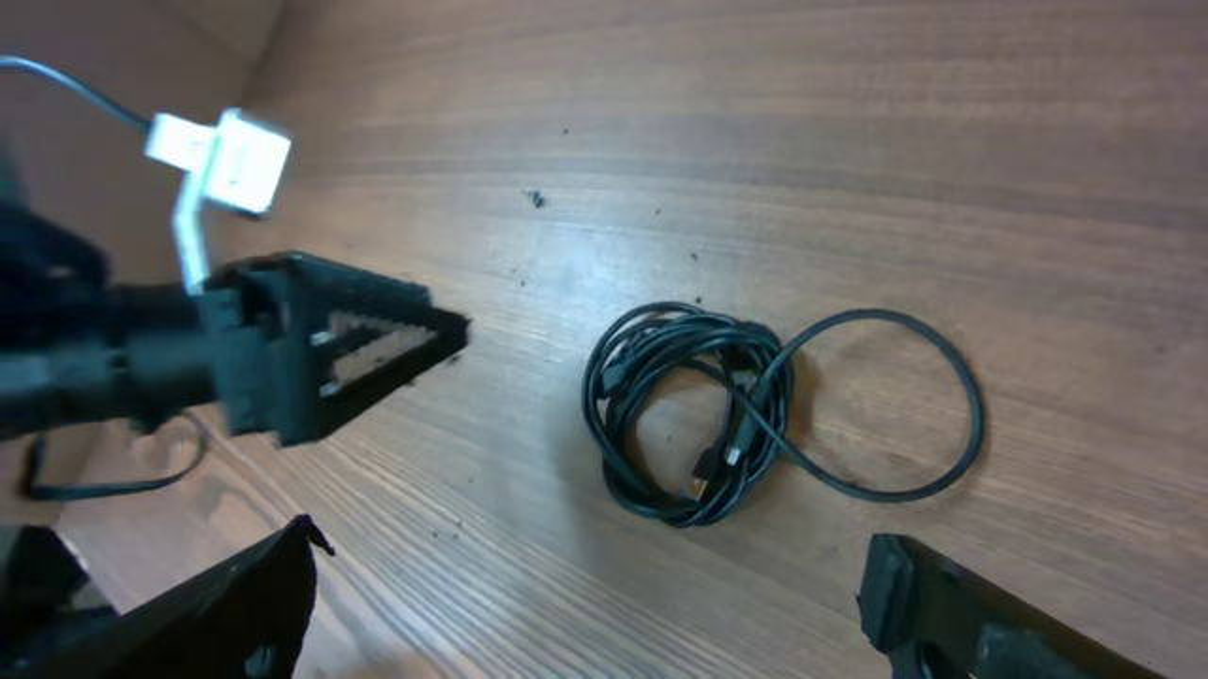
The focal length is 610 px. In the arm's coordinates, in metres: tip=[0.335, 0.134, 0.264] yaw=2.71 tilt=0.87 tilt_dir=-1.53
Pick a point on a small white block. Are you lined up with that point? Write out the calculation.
Small white block: pixel (216, 161)
Where the gripper would land, going straight down: (844, 549)
Gap right in the picture: about -0.193 m
Gap up in the picture: about 0.150 m
Picture right, in the arm's axes = (cos(yaw), sin(yaw)) = (cos(2.71), sin(2.71)) = (-0.908, 0.418)
Picture up, in the arm's axes = (-sin(yaw), cos(yaw)) = (-0.418, -0.908)
Move = gap right * picture right + gap up * picture up = -0.193 * (-0.908, 0.418) + 0.150 * (-0.418, -0.908) = (0.113, -0.217) m
New position = tip + move = (0.335, 0.134) + (0.113, -0.217) = (0.448, -0.083) m
Length of the move = sqrt(0.113^2 + (-0.217)^2) = 0.245 m
Lined up (within 0.02 m)? 0.245 >= 0.02, so no
